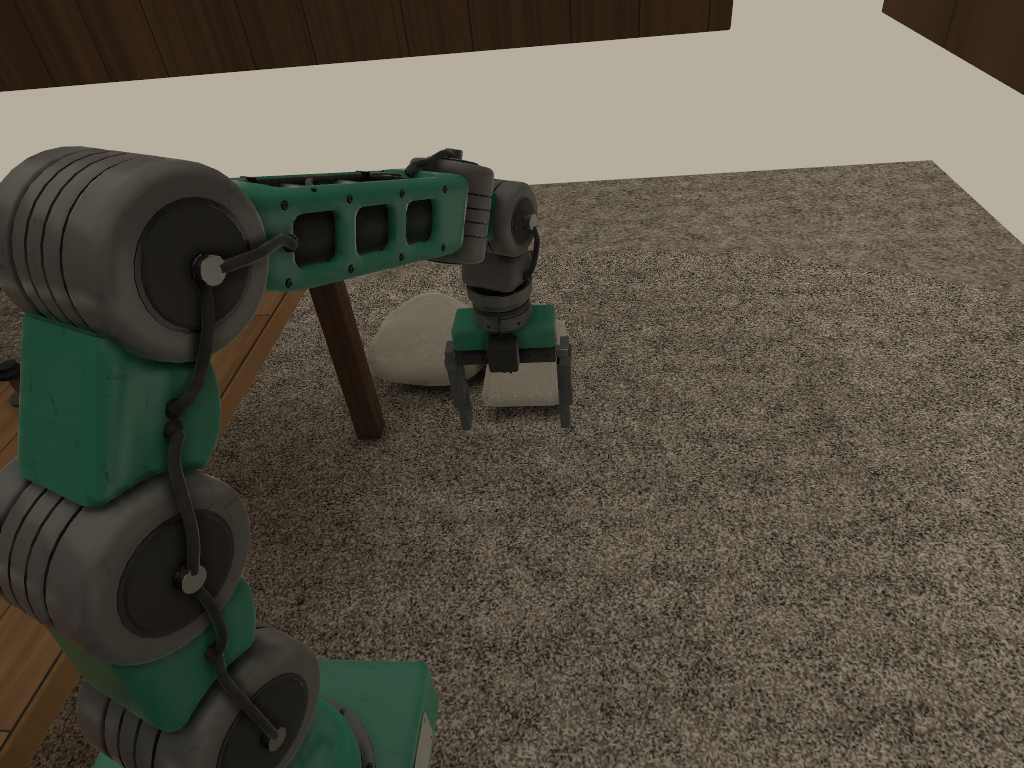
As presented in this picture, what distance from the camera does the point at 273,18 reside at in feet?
8.043

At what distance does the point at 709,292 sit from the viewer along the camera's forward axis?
2765 millimetres

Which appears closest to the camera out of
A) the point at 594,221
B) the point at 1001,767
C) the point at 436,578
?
the point at 1001,767

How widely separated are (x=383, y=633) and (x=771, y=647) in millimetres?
939

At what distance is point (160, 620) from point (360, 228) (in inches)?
10.52

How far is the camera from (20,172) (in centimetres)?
32.0

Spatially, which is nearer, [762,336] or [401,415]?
[401,415]

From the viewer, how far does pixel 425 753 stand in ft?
2.064

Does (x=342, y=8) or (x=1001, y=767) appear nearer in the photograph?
(x=1001, y=767)

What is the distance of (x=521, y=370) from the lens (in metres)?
2.282

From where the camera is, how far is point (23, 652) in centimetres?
88.6

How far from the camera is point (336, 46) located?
2.496 m

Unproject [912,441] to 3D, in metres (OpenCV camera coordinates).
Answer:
(1.209, 0.174, 2.027)

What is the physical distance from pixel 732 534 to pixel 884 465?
0.537m

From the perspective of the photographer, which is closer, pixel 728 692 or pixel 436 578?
pixel 728 692

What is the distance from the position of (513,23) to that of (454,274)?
107.3 cm

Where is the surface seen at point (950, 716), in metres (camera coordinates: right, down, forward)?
(0.925, 0.702, 1.417)

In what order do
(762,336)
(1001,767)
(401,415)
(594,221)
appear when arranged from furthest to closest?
(594,221), (762,336), (401,415), (1001,767)

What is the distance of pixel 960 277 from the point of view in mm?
2679

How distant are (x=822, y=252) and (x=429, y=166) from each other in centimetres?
279.5

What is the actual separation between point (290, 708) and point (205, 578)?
153 mm

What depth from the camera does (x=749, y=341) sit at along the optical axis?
2.484 meters

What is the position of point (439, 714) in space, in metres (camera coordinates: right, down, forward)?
(-0.164, 0.749, 1.521)
